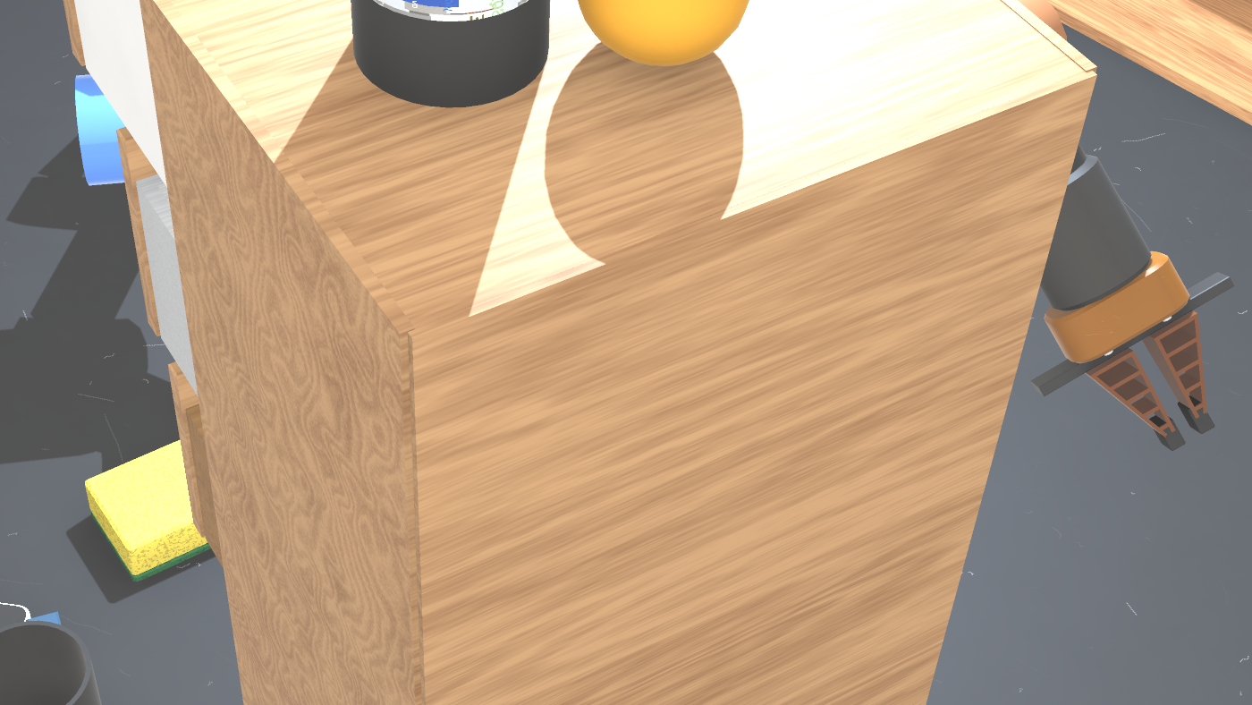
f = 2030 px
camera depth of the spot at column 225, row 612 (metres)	1.30
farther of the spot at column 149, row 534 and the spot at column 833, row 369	spot at column 149, row 534
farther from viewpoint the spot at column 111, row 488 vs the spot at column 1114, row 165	spot at column 1114, row 165
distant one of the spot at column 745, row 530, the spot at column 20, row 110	spot at column 20, row 110
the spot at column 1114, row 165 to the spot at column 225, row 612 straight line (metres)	0.81
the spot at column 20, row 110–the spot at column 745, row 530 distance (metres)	0.97
